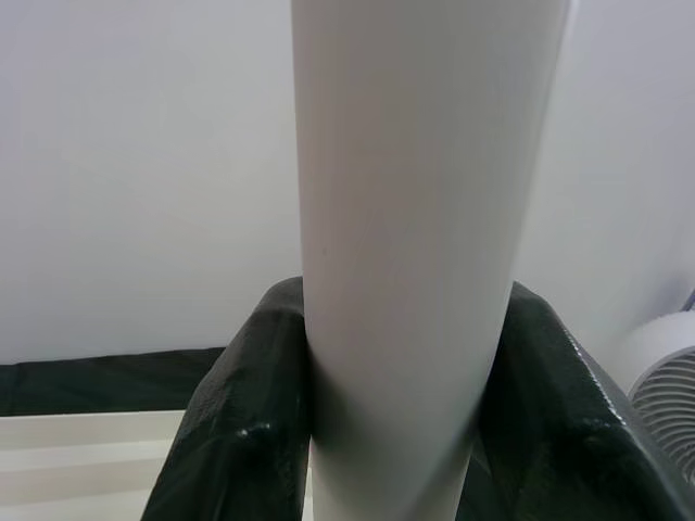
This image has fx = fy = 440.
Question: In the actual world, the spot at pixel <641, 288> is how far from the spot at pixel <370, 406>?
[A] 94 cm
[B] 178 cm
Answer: [A]

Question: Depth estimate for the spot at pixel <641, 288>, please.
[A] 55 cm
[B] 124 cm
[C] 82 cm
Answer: [C]

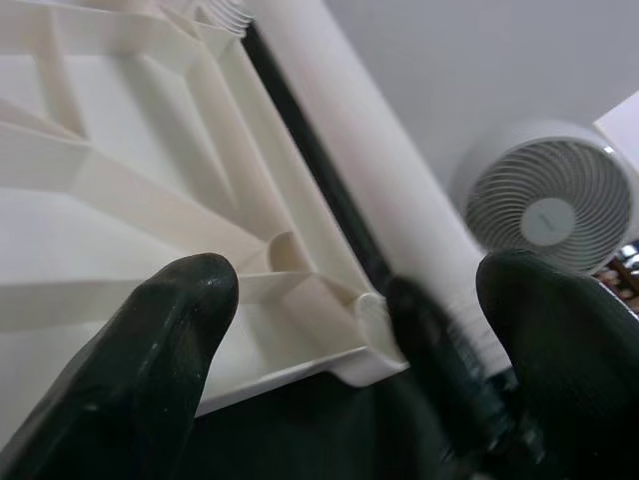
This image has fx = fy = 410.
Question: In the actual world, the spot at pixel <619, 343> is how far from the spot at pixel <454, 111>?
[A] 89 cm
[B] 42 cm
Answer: [A]

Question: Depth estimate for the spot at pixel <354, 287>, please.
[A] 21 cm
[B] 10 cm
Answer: [A]

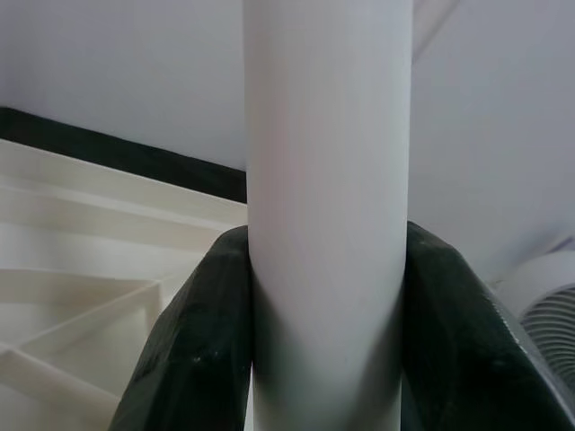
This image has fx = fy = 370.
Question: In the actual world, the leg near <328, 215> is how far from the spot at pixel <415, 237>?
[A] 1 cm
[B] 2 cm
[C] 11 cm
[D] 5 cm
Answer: [B]

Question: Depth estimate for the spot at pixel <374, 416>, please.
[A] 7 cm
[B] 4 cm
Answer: [A]

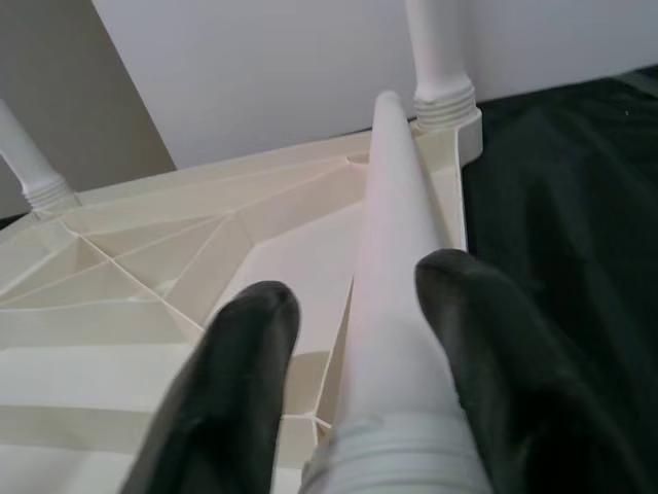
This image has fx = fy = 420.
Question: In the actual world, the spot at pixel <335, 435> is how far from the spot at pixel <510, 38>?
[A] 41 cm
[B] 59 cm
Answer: [A]

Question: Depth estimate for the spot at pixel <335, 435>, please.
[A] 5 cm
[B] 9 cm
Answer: [B]

